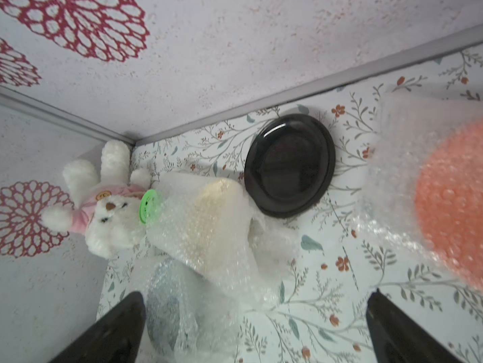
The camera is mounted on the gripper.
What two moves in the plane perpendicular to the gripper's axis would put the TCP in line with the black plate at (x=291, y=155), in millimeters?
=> The gripper should go 53mm right and 41mm down.
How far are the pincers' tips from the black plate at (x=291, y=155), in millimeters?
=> My estimate: 278mm.
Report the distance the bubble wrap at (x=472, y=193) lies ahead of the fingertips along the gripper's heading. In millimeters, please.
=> Looks like 115mm.
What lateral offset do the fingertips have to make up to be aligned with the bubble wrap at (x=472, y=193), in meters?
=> I'd say 0.193m right.
